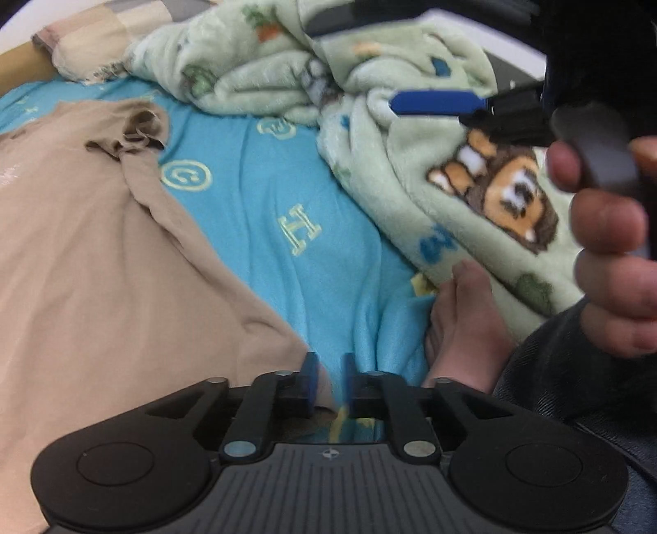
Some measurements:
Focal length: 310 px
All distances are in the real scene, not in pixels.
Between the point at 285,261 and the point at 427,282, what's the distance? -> 13.0 centimeters
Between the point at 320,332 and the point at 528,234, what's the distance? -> 21.4 centimeters
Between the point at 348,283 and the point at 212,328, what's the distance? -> 12.2 centimeters
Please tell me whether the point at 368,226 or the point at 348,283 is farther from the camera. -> the point at 368,226
